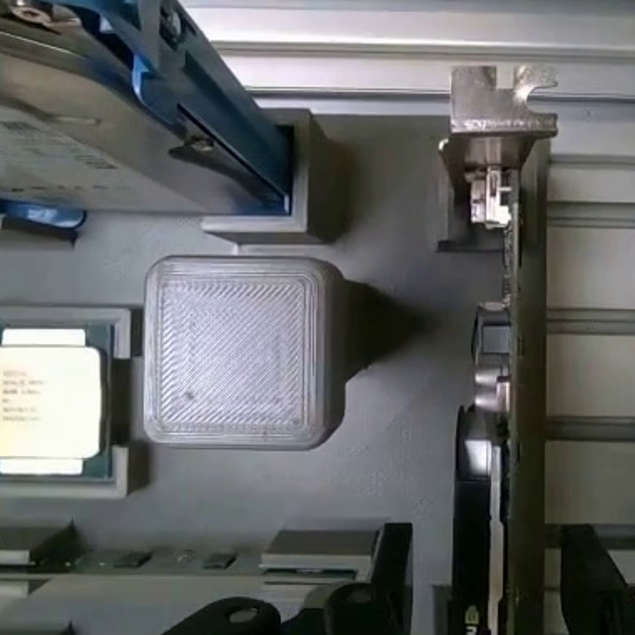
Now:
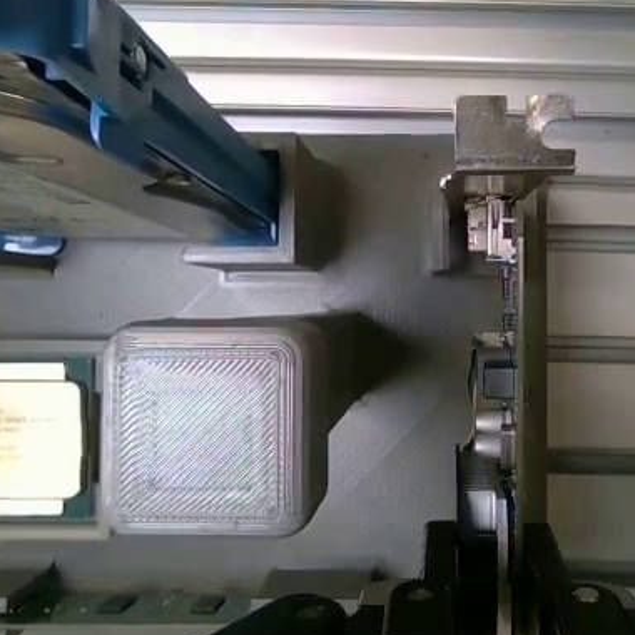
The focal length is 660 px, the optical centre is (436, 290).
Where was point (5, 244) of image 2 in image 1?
[29, 216]
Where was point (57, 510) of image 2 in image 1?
[77, 469]
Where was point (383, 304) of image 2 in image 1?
[389, 277]
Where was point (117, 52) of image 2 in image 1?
[158, 15]
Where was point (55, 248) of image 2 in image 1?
[76, 221]
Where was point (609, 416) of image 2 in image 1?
[596, 381]
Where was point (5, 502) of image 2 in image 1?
[28, 461]
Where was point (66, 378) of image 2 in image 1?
[86, 344]
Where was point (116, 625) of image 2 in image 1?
[133, 575]
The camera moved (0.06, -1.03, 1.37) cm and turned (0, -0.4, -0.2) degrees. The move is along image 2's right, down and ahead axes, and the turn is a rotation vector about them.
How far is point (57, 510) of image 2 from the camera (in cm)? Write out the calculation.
Match in image 1: (77, 469)
Lens distortion: small
With the camera's turn undone = (77, 469) rotated by (0, 0.4, 0.2) degrees = (82, 467)
Disparity in y = 467 - 510 = -43 px
Pixels from centre = 467 - 290 = 177 px
Depth = (focal length * move down - pixels from centre * move ahead) / disparity = (660 * (-1.03) - 177 * 1.37) / (-43) = (-679.8 - 242.49) / (-43) = -922.29 / (-43) = 21.4 cm
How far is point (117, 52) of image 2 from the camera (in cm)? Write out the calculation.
Match in image 1: (158, 15)
Lens distortion: small
With the camera's turn undone = (158, 15) rotated by (0, 0.4, 0.2) degrees = (164, 15)
Disparity in x = 164 - 117 = 47 px
Pixels from centre = 164 - 436 = -272 px
Depth = (focal length * move right - pixels from centre * move ahead) / disparity = (660 * 0.06 - (-272) * 1.37) / 47 = (39.6 - (-372.64)) / 47 = 412.24 / 47 = 8.8 cm
